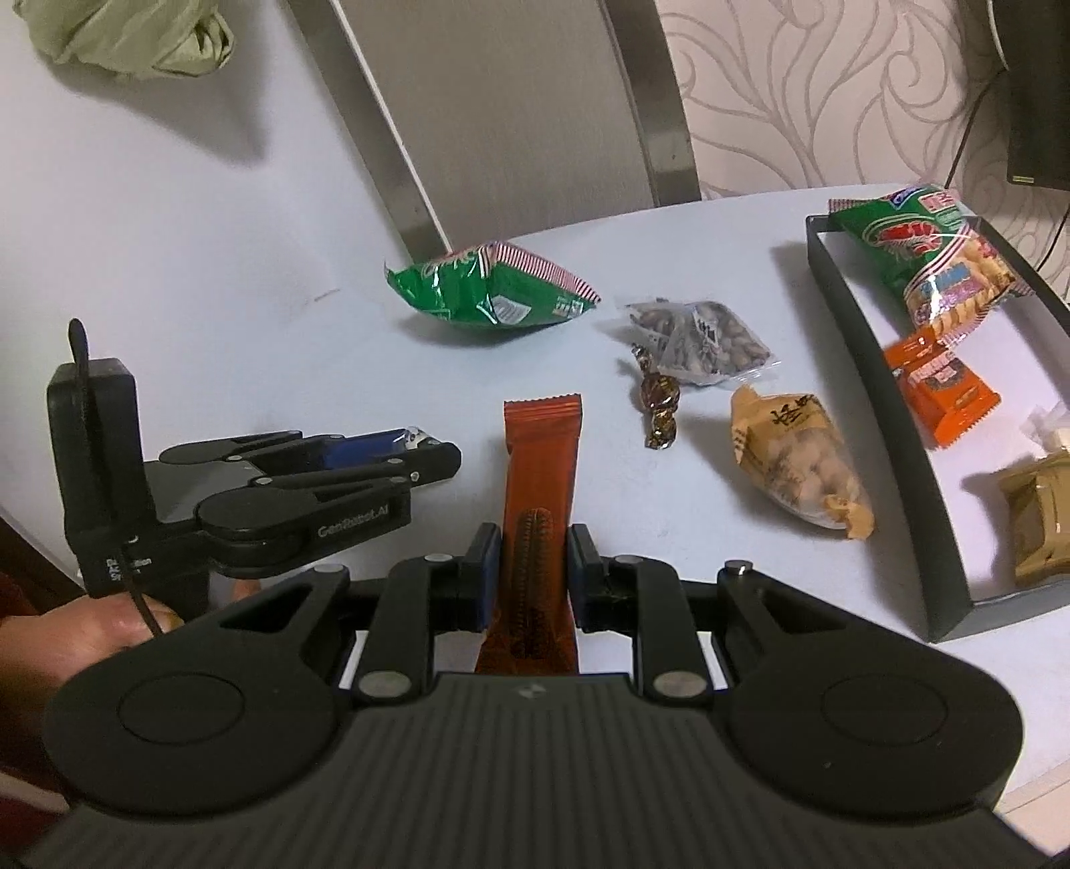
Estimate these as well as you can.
the green snack bag located at x=495, y=285 aperture needed (centimetres):
6
the small orange packet located at x=941, y=390 z distance from camera (centimetres):
20
measured depth of the green snack bag located at x=495, y=285 (centimetres):
31
the green snack bag located at x=495, y=285 size along longest axis (centimetres):
15
real distance the tan packet located at x=789, y=448 to the long orange-red snack bar located at x=533, y=629 (centimetres):
14
